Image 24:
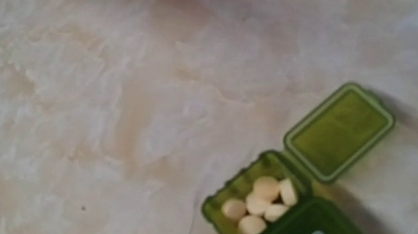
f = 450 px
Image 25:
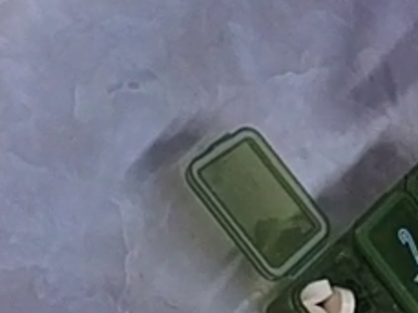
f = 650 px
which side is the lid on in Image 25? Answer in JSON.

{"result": "right"}

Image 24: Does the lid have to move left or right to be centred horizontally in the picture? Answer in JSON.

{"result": "left"}

